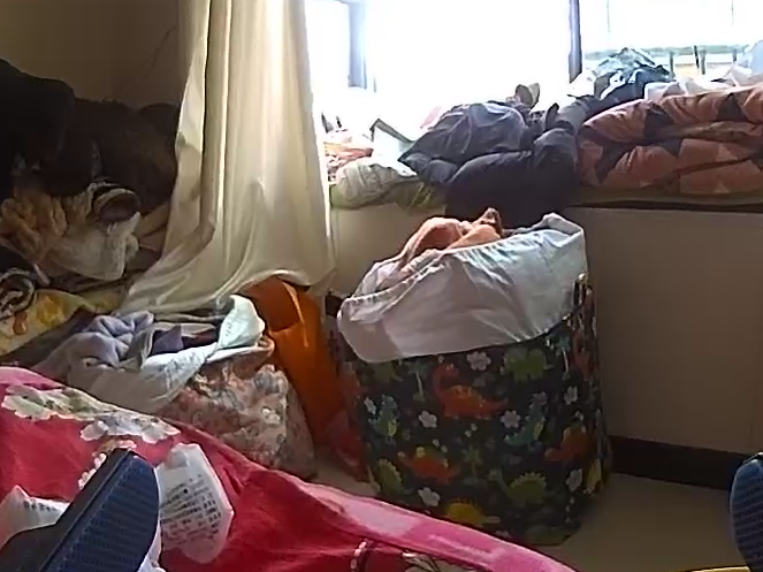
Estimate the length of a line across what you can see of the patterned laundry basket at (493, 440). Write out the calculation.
Real size ≈ 51.1 cm
Edges: (367, 465), (601, 403)
Size in the image = √((601 − 367)² + (465 − 403)²) = 242 px
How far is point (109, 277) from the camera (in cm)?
177.0
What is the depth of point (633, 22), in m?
2.22
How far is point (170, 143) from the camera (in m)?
2.11
